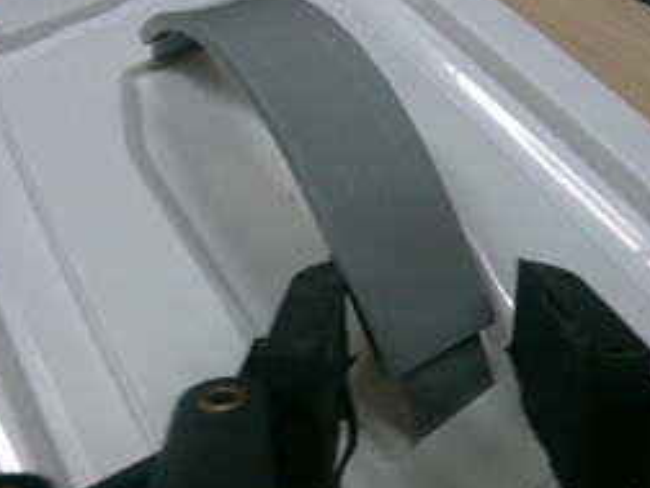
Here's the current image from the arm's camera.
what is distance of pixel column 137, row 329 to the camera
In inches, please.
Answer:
8.3
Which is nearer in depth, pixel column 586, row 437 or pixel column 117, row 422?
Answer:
pixel column 586, row 437
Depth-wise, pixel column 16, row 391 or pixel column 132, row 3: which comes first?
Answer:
pixel column 16, row 391
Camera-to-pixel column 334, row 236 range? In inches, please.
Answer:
4.4
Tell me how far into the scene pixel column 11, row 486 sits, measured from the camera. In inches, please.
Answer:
2.5
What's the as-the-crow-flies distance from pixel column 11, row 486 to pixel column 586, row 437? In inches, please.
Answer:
2.8
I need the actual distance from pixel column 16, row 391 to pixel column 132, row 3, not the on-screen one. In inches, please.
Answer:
8.1
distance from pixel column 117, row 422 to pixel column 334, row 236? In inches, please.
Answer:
4.9
